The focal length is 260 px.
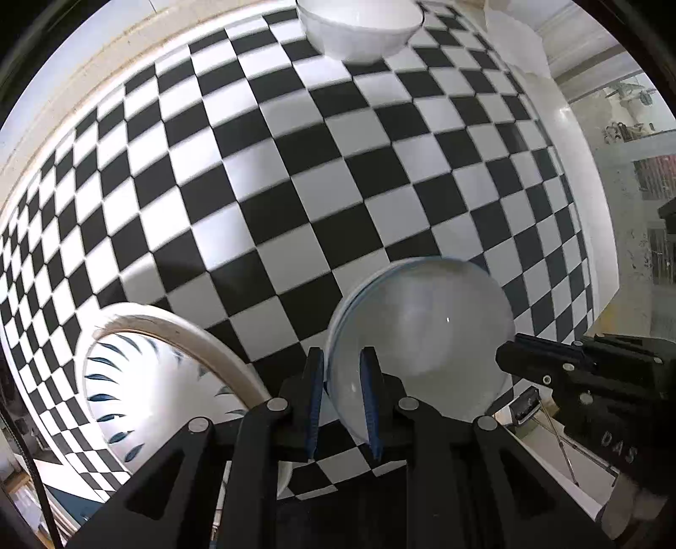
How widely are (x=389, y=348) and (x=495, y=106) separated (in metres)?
0.275

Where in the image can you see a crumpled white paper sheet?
(515, 42)

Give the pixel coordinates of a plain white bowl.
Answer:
[359,30]

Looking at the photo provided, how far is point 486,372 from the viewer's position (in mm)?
132

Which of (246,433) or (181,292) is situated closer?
(246,433)

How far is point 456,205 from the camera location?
0.631 ft

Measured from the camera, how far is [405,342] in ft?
0.509

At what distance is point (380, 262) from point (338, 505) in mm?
244

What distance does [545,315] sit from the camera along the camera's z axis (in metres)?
0.215

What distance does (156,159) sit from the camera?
158 mm

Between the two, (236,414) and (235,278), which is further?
(235,278)

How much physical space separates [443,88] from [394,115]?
7.5 cm

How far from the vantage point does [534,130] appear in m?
0.198

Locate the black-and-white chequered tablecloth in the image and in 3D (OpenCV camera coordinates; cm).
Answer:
(295, 168), at (-3.2, -8.7, 17.5)

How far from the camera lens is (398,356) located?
0.155m

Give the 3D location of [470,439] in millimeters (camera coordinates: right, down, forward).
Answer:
(40, 46, 61)

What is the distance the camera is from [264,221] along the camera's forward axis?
0.176 metres

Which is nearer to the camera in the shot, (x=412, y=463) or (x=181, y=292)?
(x=412, y=463)

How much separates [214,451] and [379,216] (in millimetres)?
176

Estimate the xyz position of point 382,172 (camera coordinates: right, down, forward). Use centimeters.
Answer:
(3.3, -8.8, 18.3)
